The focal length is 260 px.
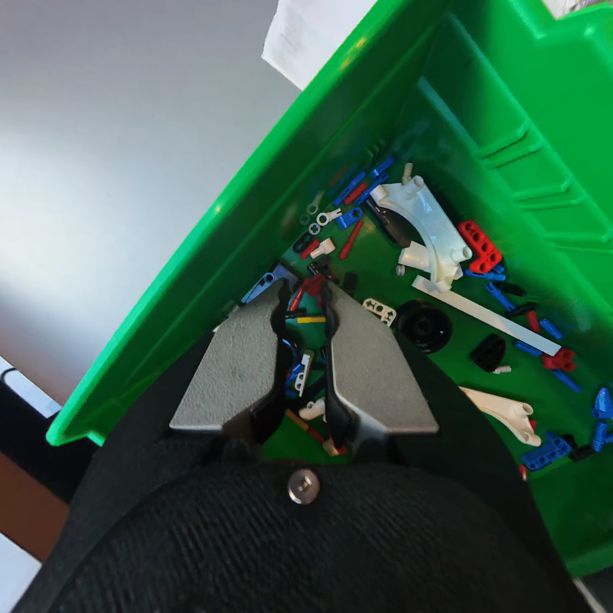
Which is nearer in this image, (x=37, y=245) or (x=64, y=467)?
(x=37, y=245)

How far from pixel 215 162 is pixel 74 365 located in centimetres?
21.3

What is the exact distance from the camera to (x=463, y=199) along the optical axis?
0.136 meters

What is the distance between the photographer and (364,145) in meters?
0.120

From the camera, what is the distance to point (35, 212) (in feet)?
0.619

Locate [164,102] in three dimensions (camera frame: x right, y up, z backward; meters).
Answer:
(-0.088, 0.126, -0.159)

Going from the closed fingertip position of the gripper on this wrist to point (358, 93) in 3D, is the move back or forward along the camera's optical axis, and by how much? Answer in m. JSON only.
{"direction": "back", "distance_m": 0.078}

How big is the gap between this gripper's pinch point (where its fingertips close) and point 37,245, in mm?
212

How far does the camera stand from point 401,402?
0.229 ft

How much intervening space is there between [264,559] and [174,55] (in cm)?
22.9

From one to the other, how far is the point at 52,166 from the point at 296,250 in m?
0.179

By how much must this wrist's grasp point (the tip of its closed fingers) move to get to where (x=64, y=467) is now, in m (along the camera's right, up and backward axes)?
(-0.218, -0.160, -0.079)

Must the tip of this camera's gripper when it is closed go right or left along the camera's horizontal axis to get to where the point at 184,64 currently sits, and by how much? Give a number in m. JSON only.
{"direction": "left", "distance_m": 0.072}

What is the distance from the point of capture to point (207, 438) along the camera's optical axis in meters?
0.062

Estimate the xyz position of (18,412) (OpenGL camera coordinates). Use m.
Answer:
(-0.272, -0.101, -0.243)

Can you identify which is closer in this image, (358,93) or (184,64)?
(358,93)

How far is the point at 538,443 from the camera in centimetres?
17.5

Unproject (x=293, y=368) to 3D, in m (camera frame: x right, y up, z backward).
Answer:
(-0.009, -0.046, -0.193)

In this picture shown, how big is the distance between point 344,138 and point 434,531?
0.113 meters

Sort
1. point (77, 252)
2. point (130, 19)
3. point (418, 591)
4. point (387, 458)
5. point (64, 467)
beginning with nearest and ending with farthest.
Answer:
point (418, 591) < point (387, 458) < point (130, 19) < point (77, 252) < point (64, 467)

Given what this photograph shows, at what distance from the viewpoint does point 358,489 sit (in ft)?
0.162

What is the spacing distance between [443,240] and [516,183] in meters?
0.050

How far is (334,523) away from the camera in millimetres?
45

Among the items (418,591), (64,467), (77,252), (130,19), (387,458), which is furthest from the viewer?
(64,467)

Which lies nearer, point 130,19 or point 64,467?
point 130,19

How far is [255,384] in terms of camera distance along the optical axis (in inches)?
2.93

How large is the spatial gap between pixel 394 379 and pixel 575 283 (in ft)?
0.366
